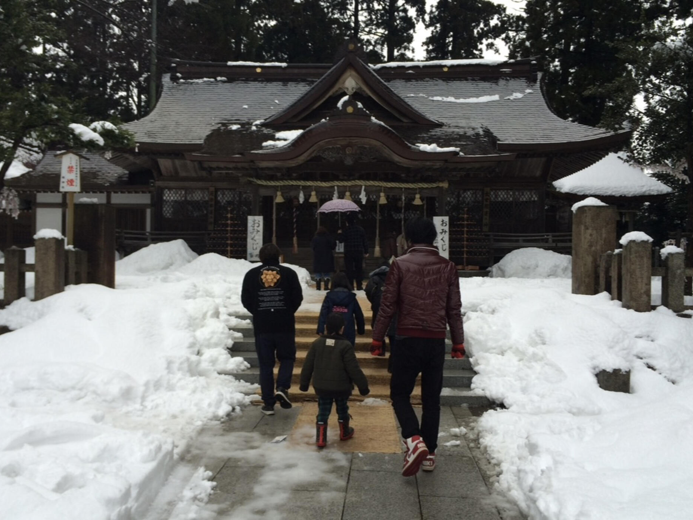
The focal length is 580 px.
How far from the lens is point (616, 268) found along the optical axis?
25.1 feet

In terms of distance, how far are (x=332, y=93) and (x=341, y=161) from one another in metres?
2.43

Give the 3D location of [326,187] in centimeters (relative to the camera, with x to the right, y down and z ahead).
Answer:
(-54, -190, 1511)

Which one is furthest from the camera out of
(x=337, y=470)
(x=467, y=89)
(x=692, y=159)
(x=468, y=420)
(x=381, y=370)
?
(x=467, y=89)

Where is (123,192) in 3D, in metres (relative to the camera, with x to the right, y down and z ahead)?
(-7.10, -2.16, 18.19)

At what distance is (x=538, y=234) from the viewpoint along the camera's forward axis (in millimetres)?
16442

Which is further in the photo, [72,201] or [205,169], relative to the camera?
[205,169]

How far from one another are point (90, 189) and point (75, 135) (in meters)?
8.97

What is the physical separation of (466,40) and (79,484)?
3276 cm

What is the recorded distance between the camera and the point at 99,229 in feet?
28.9

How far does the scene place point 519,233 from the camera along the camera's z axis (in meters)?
16.8

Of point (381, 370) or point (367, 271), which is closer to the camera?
point (381, 370)

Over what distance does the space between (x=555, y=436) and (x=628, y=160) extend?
390 inches

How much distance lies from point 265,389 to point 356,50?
12.6 meters

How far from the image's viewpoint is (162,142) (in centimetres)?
1582

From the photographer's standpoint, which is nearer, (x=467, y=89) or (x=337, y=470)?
(x=337, y=470)

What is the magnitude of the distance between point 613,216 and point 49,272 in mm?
7872

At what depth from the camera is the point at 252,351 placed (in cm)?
760

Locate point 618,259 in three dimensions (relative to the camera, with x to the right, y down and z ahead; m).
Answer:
(3.57, -0.01, 7.62)

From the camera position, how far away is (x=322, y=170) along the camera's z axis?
1525 centimetres

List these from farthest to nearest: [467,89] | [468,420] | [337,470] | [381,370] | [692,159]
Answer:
1. [467,89]
2. [692,159]
3. [381,370]
4. [468,420]
5. [337,470]

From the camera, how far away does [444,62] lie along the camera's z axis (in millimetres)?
21192

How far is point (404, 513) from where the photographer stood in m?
3.76
